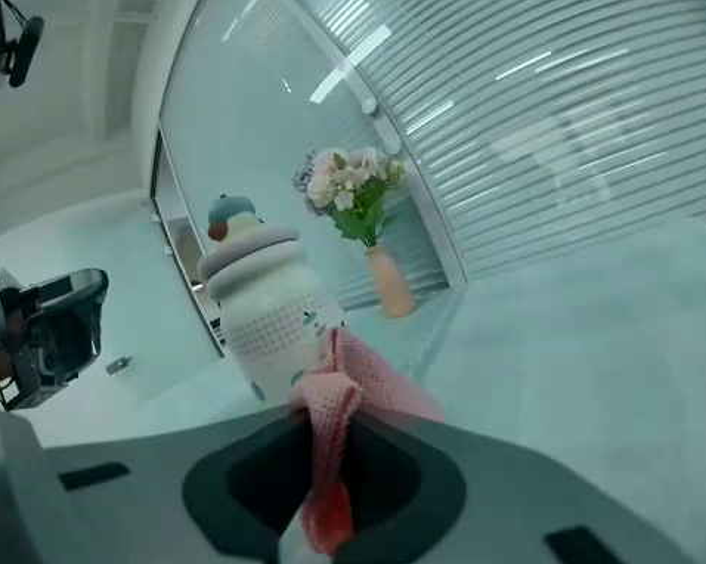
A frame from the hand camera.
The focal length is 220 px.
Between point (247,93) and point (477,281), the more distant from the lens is point (247,93).
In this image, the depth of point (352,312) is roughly 21.3 inches.
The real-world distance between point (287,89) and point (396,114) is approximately 12.9 inches.
